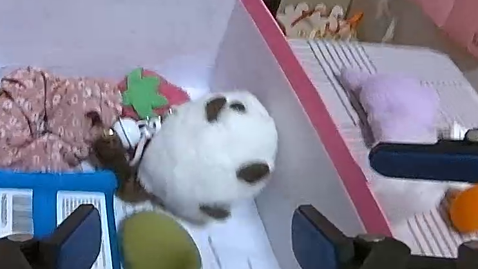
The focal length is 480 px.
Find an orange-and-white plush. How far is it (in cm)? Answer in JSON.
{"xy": [470, 204], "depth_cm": 33.5}
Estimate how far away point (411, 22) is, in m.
1.25
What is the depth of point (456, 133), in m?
0.41
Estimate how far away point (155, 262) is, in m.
0.25
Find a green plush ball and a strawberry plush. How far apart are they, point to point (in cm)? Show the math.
Green plush ball: pixel (160, 251), depth ≈ 25.3 cm
Strawberry plush: pixel (151, 94), depth ≈ 33.1 cm
Difference across the image ≈ 8.7 cm
Depth difference = 33.1 - 25.3 = 7.8 cm
Straight-line distance = sqrt(difference across the image^2 + depth difference^2) = sqrt(8.7^2 + 7.8^2) = 11.7 cm
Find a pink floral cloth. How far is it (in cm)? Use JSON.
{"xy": [44, 120], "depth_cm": 30.0}
